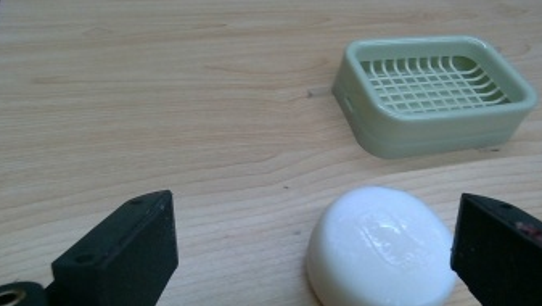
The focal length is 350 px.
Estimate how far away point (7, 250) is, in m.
0.169
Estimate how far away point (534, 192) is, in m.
0.227
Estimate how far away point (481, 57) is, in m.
0.266
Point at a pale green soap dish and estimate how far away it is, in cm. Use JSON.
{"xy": [433, 94], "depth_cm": 24.9}
